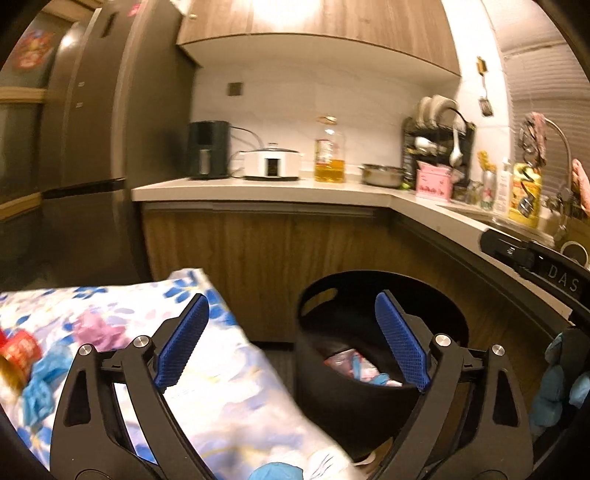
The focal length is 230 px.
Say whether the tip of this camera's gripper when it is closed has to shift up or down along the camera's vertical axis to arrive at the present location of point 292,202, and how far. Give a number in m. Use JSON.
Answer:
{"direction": "up", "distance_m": 0.147}

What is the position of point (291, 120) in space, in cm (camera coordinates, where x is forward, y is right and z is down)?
(118.2, -0.7, -66.0)

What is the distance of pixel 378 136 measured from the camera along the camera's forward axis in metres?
1.217

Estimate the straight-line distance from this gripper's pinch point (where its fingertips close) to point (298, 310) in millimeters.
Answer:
125

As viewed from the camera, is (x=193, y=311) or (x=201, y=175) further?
(x=201, y=175)

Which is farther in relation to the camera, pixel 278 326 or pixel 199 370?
pixel 278 326

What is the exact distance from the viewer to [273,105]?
1.153 m

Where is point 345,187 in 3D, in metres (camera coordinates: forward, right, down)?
(0.838, 0.203, -0.183)

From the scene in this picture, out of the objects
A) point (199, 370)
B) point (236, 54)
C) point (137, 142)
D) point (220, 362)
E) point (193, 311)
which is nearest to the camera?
point (193, 311)

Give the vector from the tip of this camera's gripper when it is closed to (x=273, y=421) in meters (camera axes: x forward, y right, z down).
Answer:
(0.033, -0.019, 0.148)

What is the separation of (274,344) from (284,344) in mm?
52

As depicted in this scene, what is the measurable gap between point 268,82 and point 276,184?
77.2cm

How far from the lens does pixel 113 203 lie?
61.1 cm

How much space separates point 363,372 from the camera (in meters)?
0.360

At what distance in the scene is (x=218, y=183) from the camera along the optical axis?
82.9 cm

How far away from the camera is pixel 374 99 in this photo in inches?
44.97

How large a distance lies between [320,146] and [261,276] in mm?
670

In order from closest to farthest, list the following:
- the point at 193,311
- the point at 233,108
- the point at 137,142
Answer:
1. the point at 193,311
2. the point at 137,142
3. the point at 233,108

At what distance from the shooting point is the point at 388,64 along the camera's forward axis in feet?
3.007

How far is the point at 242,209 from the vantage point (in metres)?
0.772

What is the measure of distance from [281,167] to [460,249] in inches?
30.62

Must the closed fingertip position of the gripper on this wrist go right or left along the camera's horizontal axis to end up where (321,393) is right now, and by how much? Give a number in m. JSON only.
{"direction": "right", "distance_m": 0.029}

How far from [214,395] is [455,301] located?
0.498 metres

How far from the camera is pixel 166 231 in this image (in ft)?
2.588

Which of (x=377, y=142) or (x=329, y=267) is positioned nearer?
(x=329, y=267)

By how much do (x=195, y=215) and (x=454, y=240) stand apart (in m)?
0.807

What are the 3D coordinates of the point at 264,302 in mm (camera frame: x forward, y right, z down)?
(886, -116, 273)
